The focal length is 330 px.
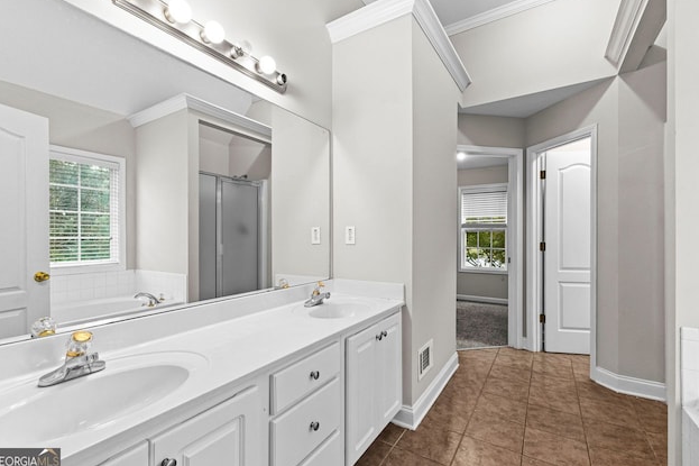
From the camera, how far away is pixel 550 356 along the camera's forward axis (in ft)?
10.8

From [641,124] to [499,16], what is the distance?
59.7 inches

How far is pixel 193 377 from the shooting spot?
953mm

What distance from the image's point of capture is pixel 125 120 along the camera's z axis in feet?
4.04

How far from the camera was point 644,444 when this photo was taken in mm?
1930

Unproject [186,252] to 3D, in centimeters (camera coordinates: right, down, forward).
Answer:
(-71, 8, 146)

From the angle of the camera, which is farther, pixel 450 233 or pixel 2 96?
pixel 450 233

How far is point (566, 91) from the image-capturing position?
2.87 meters

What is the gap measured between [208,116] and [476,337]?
3670mm

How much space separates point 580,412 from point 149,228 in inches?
111

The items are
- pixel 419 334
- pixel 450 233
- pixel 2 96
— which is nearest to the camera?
pixel 2 96

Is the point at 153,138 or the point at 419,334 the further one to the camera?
the point at 419,334

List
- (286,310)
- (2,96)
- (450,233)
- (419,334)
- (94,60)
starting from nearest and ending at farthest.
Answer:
(2,96) < (94,60) < (286,310) < (419,334) < (450,233)

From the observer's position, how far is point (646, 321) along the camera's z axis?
247cm

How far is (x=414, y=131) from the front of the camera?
2.08 metres

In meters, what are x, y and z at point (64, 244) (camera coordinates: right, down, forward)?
(-0.93, 0.04, 1.08)

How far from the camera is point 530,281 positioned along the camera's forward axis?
341 centimetres

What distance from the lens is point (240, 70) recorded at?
67.7 inches

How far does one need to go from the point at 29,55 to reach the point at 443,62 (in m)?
2.48

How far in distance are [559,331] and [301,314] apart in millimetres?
2913

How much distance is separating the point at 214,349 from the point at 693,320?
1.68 metres

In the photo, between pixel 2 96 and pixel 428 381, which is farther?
pixel 428 381

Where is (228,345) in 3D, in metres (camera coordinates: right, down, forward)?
(-0.46, 0.42, 1.25)
